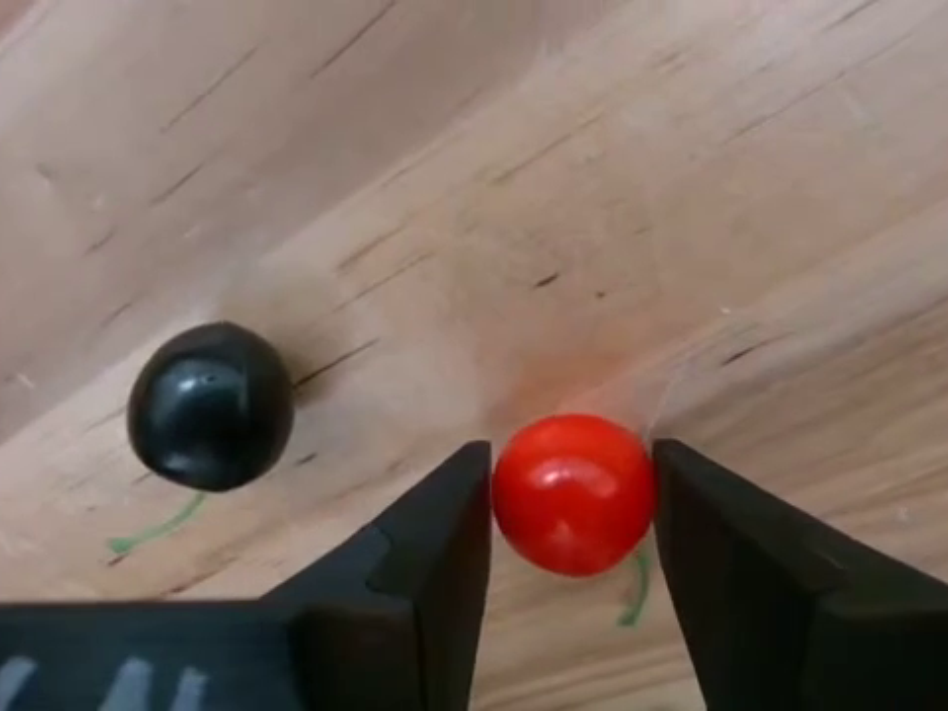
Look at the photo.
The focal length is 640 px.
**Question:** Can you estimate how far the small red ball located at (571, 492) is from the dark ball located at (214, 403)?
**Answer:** The distance of the dark ball located at (214, 403) from the small red ball located at (571, 492) is about 5 centimeters.

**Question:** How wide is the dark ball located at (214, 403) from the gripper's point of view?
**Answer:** The dark ball located at (214, 403) is approximately 2 centimeters in width.

